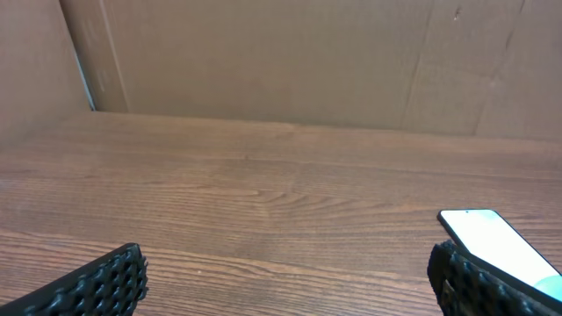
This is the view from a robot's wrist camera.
The arm's lateral step to align the jaws with the phone is 0.235 m to the right.
Along where the gripper points, the separation between its tips and the phone is 0.187 m.
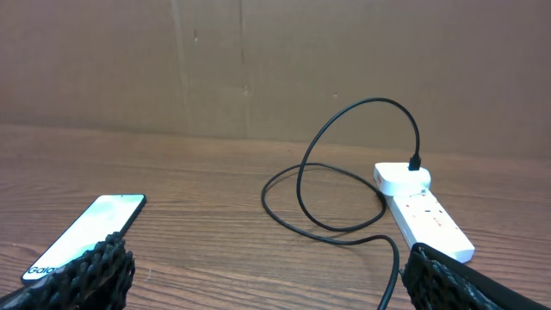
The arm's lateral step to align the jaws with the phone is 0.229 m to the left.
Along where the gripper points, the separation between its tips and the phone is 0.250 m.
